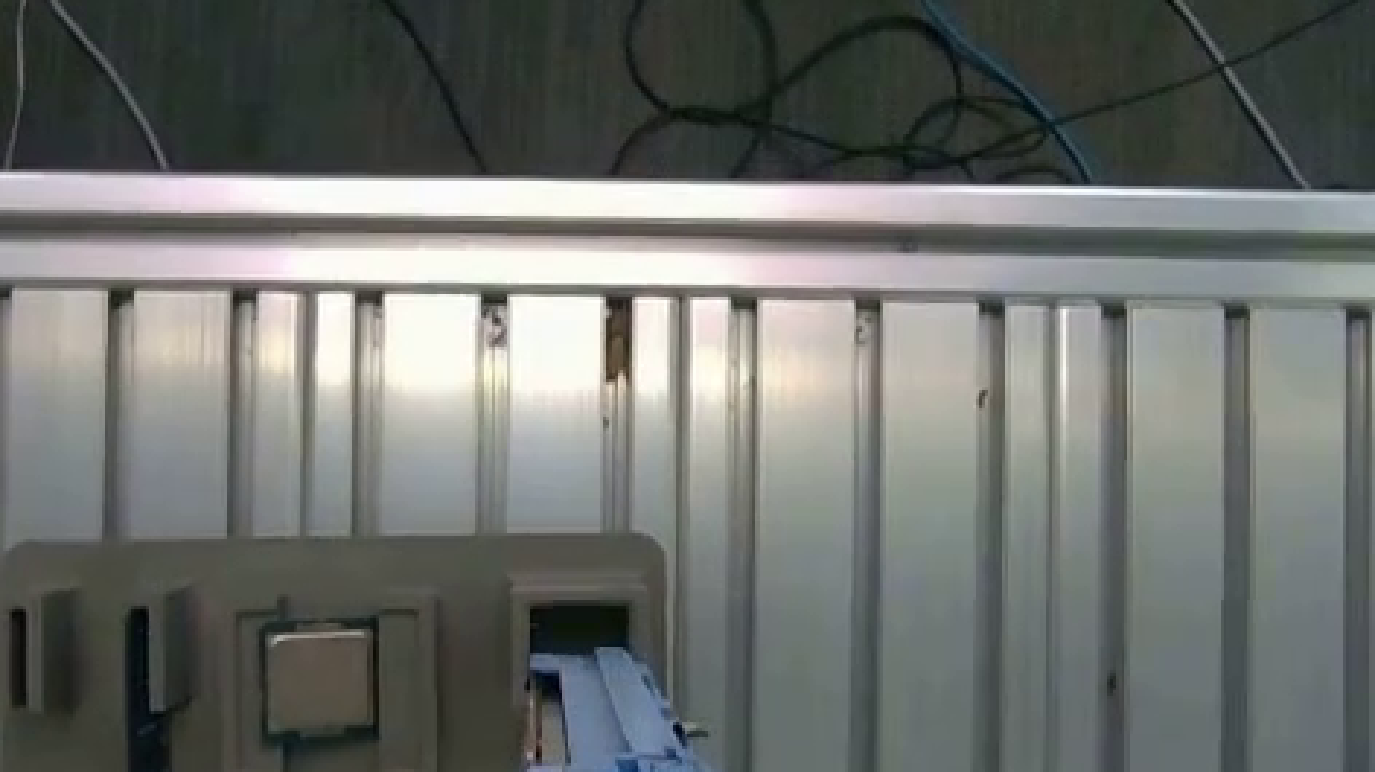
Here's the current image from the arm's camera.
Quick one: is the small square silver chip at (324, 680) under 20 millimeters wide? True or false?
false
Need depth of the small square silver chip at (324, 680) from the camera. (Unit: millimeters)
~351 millimeters
